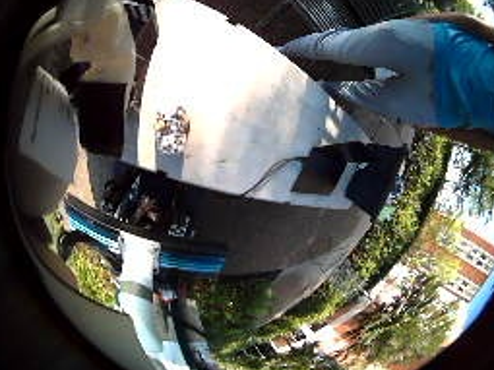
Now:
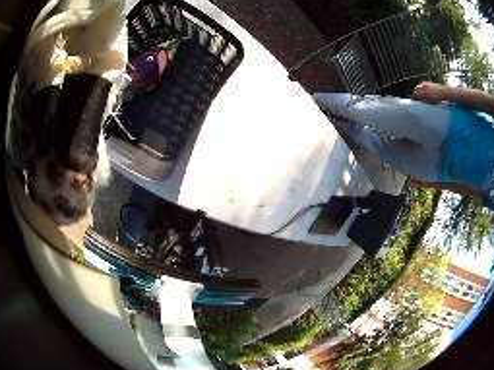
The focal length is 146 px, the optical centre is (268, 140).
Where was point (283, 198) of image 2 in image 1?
[247, 151]
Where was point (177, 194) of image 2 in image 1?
[136, 155]
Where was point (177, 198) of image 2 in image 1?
[137, 160]
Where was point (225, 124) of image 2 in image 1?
[165, 78]
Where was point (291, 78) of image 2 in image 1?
[232, 20]
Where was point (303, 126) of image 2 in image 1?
[255, 68]
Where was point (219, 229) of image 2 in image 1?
[213, 200]
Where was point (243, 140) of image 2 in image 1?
[185, 90]
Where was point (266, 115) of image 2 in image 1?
[206, 61]
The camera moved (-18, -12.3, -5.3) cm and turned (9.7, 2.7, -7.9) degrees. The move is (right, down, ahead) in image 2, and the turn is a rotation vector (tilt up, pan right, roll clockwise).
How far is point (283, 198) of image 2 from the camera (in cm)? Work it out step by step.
In image 1: (247, 151)
Lens distortion: small
Corrected for the turn = (247, 151) rotated by (-9.7, -2.7, 7.9) degrees = (236, 173)
Parallax in x = 236 - 283 = -47 px
Pixels from centre = 236 - 268 = -32 px
Depth = (focal length * move right - pixels from centre * move ahead) / parallax = (146 * (-18) - (-32) * (-5.3)) / (-47) = (-2628 - 169.6) / (-47) = -2797.6 / (-47) = 59.5 cm
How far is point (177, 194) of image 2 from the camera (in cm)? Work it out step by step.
In image 1: (136, 155)
Lens distortion: too large to triangulate
Estimated depth ~ 40.7 cm
